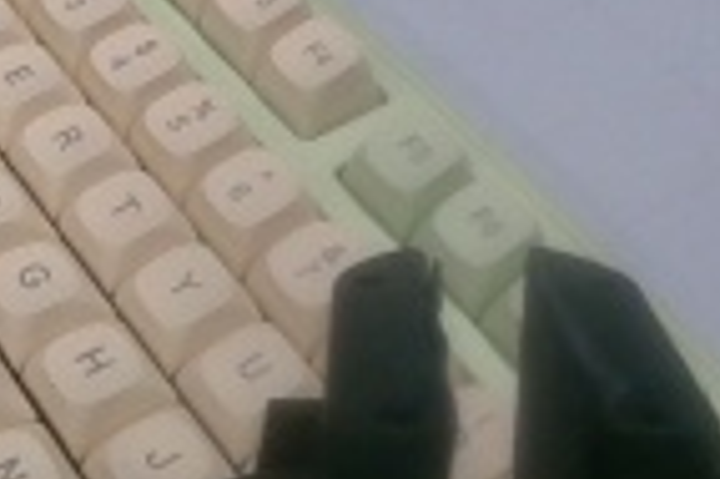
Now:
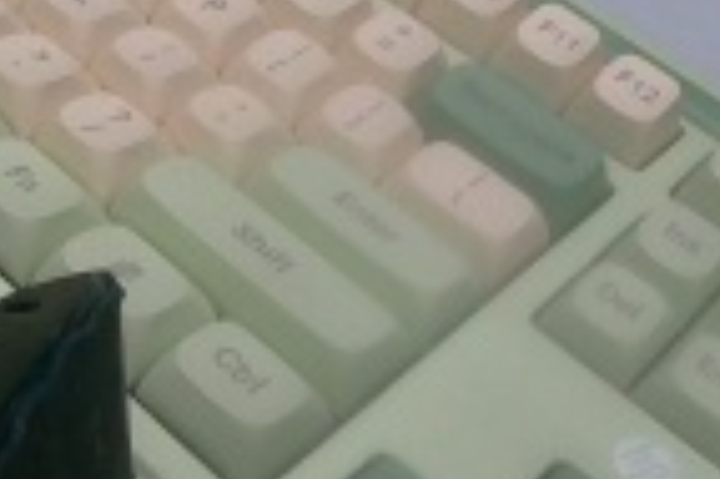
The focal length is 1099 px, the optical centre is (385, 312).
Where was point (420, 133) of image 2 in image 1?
out of view
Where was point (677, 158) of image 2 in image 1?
out of view
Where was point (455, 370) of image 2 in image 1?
out of view
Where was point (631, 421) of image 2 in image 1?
out of view
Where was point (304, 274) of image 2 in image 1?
out of view
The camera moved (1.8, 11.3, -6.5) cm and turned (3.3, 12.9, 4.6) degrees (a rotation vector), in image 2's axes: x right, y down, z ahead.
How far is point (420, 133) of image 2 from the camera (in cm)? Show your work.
Same point in image 1: out of view, so can't triangulate
Depth by eye ≈ 19.6 cm
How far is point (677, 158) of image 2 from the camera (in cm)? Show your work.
Same point in image 1: out of view, so can't triangulate
Depth by eye ≈ 21.2 cm
